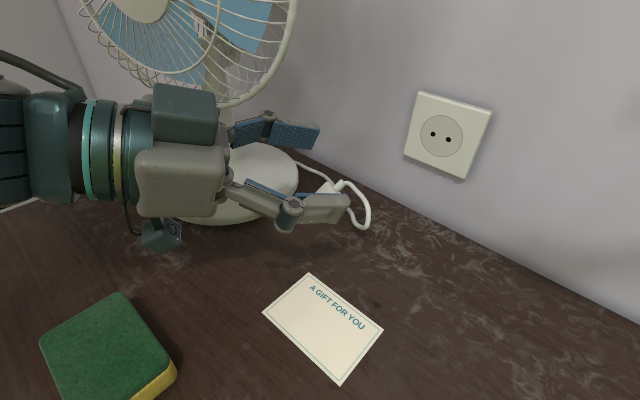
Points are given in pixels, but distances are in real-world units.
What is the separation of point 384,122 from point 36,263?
0.444m

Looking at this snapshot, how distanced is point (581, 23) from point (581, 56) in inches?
0.99

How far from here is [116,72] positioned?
1022 mm

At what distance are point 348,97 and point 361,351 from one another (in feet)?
1.058

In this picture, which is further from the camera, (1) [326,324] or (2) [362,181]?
(2) [362,181]

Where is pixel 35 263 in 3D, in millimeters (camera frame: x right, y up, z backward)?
(-316, -71, -344)

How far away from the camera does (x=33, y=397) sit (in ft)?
0.798

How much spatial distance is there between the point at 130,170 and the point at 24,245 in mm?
312

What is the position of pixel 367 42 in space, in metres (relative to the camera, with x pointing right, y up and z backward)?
(0.058, 0.194, -0.381)

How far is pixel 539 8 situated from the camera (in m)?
0.262

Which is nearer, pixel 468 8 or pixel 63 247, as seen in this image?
pixel 468 8

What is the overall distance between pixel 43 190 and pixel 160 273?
0.186 m

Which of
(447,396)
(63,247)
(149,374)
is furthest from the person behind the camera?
(63,247)

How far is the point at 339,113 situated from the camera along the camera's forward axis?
461mm

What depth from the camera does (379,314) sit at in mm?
312

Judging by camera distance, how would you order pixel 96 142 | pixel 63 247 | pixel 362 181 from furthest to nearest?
pixel 362 181
pixel 63 247
pixel 96 142

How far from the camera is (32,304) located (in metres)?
0.305

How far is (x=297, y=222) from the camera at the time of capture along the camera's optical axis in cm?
22.2

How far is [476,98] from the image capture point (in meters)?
0.326

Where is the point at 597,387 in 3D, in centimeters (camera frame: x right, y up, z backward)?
(23.8, -16.1, -26.6)

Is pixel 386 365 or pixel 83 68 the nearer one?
pixel 386 365

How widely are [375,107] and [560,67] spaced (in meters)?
0.198

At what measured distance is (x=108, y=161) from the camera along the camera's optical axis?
0.172m
